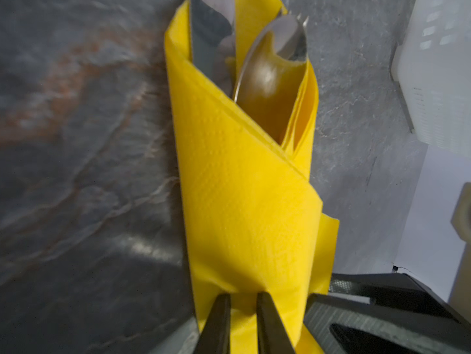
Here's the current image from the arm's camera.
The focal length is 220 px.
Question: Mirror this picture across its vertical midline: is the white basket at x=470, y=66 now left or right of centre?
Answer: Left

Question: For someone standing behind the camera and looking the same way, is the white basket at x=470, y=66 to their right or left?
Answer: Right

